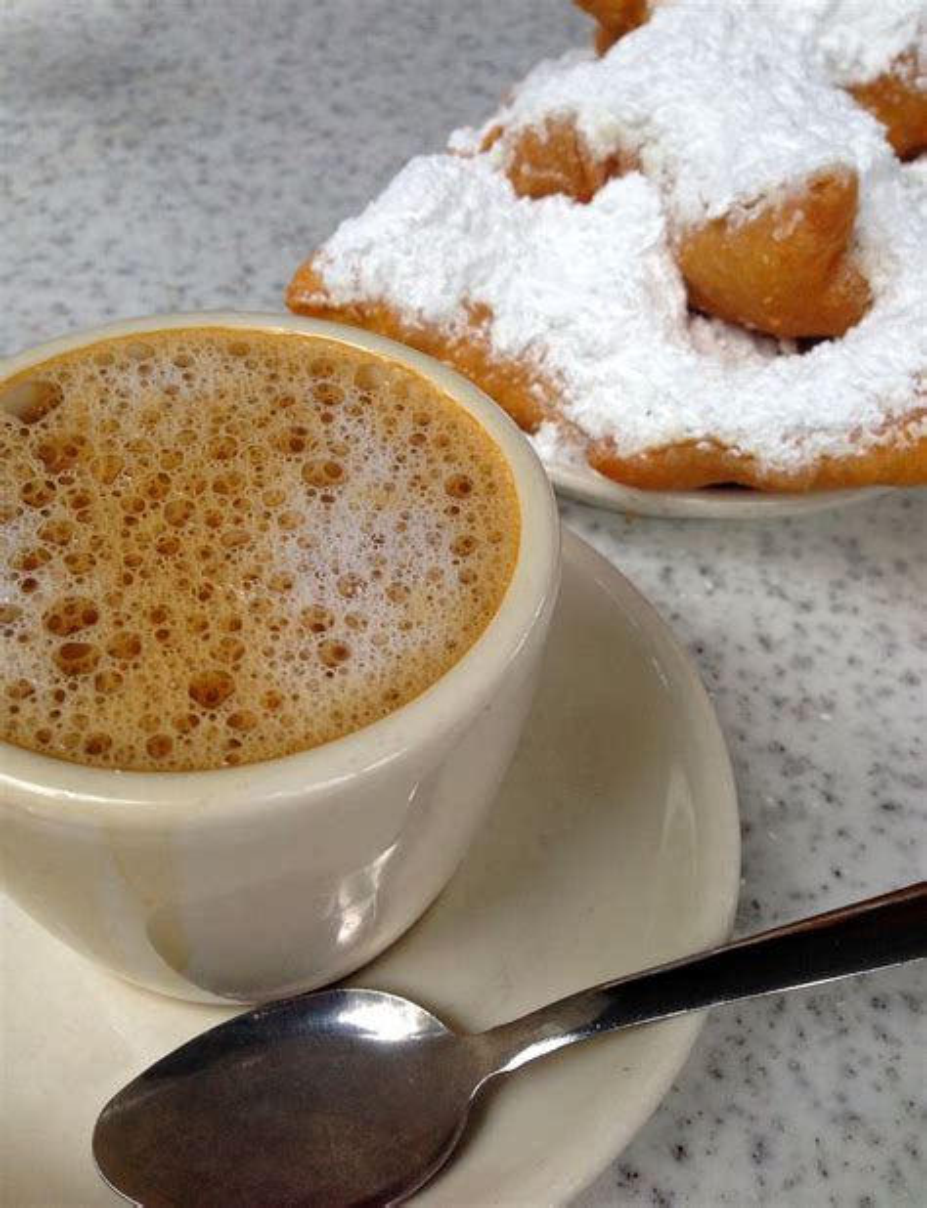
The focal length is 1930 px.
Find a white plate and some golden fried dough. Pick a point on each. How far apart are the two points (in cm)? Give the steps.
White plate: at (691, 501), depth ≈ 39.9 cm
Golden fried dough: at (730, 251), depth ≈ 41.7 cm
Offset in the image plane ≈ 5.6 cm
Depth offset = 41.7 − 39.9 = 1.8 cm
Total distance = √(offset in the image plane² + depth offset²) = √(5.6² + 1.8²) = 5.9 cm
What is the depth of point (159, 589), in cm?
29.7
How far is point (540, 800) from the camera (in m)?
0.340
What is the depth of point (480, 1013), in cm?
31.4
